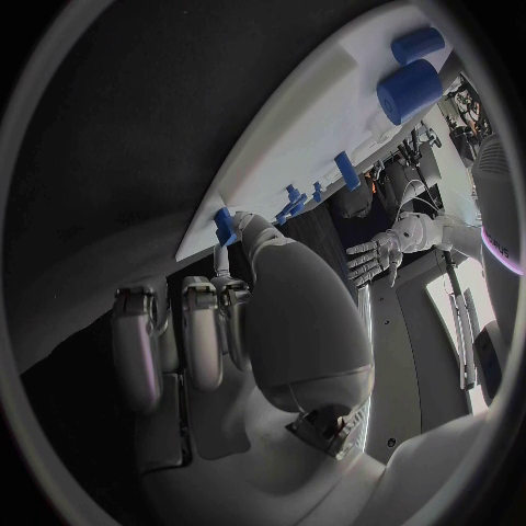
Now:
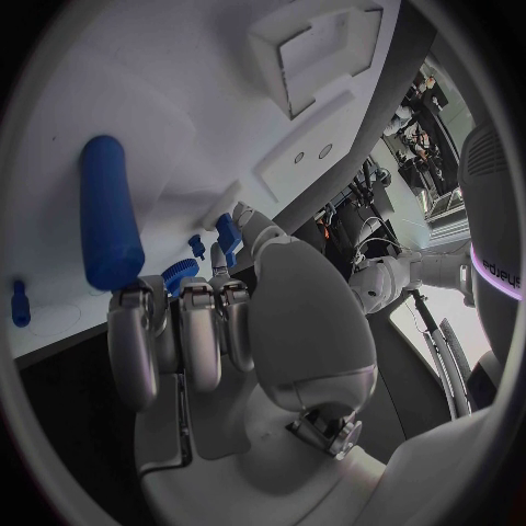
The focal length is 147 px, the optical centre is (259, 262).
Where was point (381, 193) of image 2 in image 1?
[430, 156]
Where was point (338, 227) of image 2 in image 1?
[385, 183]
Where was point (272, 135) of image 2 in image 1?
[364, 139]
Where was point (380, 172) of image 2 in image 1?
[429, 134]
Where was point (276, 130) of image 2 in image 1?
[366, 137]
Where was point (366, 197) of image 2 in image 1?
[413, 160]
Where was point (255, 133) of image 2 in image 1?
[360, 140]
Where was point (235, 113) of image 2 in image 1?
[359, 137]
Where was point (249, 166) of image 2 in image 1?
[352, 150]
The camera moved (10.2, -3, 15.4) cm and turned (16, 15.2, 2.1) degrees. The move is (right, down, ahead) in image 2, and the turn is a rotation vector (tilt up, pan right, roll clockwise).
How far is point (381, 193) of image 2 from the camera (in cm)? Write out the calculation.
In image 1: (430, 156)
Lens distortion: too large to triangulate
Estimated depth ≈ 114.2 cm
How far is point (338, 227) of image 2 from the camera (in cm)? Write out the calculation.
In image 1: (385, 183)
Lens distortion: too large to triangulate
Estimated depth ≈ 222.4 cm
